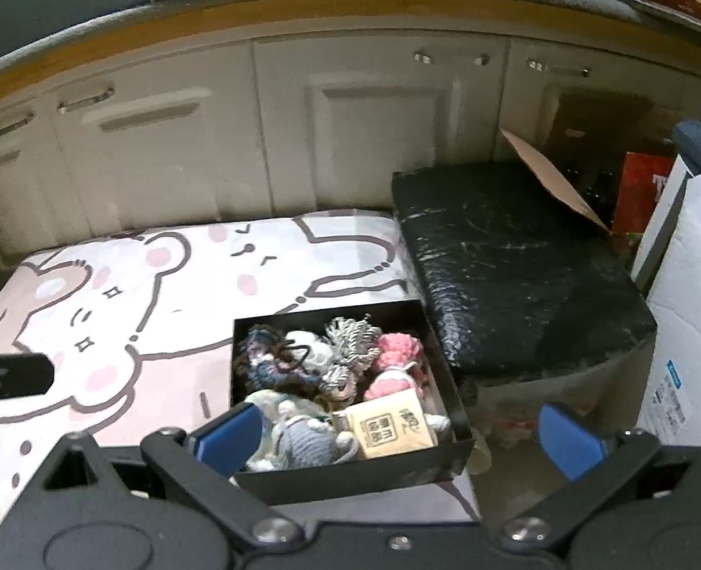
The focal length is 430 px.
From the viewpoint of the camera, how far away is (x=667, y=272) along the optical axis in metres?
0.366

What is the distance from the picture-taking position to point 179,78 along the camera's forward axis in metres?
0.522

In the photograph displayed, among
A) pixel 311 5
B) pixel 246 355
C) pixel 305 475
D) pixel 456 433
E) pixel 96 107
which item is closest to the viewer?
pixel 305 475

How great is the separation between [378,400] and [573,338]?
204 mm

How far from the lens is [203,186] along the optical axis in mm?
650

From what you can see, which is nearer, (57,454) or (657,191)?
(57,454)

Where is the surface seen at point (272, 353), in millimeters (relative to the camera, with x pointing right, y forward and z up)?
(-73, 392, -62)

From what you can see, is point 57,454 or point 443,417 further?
point 443,417

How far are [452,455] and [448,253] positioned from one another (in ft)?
0.771

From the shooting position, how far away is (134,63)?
0.492 m

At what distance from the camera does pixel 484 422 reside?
0.448m

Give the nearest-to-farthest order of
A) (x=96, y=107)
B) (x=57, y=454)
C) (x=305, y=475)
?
(x=57, y=454), (x=305, y=475), (x=96, y=107)

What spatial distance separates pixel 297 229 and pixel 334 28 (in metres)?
0.301

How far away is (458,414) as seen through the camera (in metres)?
0.353

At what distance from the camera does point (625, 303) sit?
0.402m

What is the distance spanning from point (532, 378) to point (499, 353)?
0.148ft

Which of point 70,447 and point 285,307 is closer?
point 70,447

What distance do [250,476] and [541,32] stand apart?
0.623 m

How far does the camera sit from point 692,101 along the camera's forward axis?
0.533 meters

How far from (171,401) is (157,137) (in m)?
0.388

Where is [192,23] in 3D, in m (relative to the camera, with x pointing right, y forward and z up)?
(-0.207, 0.446, 0.326)

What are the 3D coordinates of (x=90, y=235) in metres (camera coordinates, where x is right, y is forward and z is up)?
(-0.480, 0.688, 0.093)

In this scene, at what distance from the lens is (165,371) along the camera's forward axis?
18.40 inches
